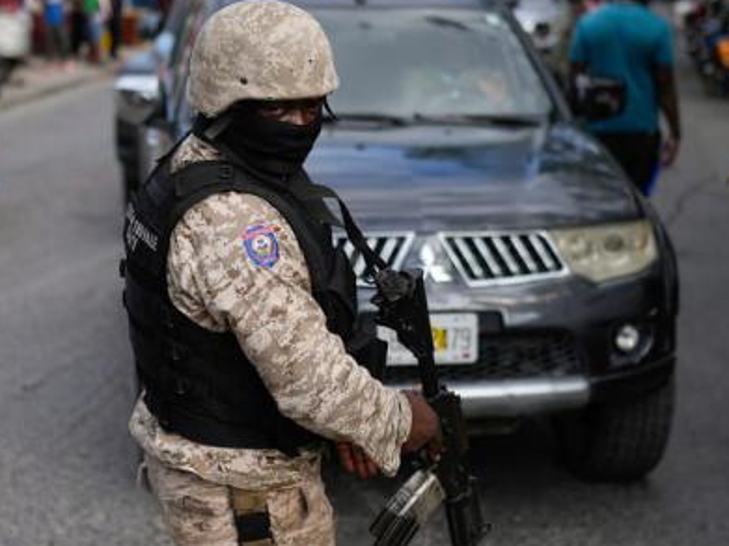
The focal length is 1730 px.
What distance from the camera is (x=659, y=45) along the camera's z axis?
8.52 metres

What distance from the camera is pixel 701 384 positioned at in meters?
7.50

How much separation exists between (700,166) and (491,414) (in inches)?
382

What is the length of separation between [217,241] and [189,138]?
1.11 ft

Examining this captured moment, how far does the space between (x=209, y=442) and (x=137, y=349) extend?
244mm

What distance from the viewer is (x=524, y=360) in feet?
18.5

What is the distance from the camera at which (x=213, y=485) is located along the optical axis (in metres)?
3.28

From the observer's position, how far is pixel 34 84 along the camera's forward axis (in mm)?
22636

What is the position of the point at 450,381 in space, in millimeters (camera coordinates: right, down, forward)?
(274, 345, 5525)

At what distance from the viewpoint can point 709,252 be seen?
1067 centimetres

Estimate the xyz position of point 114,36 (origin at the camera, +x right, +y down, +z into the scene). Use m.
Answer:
(-3.86, -3.66, 26.78)

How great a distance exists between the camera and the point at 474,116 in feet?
22.4

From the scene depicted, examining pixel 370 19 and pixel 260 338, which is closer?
pixel 260 338

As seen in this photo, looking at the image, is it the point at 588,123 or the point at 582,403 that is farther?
the point at 588,123

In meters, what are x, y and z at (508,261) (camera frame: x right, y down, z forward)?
(0.47, -0.04, 5.66)

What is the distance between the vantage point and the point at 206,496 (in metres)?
3.29

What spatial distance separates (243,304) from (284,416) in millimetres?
285

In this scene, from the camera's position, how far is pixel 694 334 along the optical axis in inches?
332

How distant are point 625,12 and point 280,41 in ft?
18.8

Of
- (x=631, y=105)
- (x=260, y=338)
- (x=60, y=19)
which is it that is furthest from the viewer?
(x=60, y=19)

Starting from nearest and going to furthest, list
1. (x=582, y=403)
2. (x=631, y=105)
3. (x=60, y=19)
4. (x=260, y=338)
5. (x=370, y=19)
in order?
(x=260, y=338) → (x=582, y=403) → (x=370, y=19) → (x=631, y=105) → (x=60, y=19)

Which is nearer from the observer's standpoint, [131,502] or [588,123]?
[131,502]

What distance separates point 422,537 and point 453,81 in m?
2.18
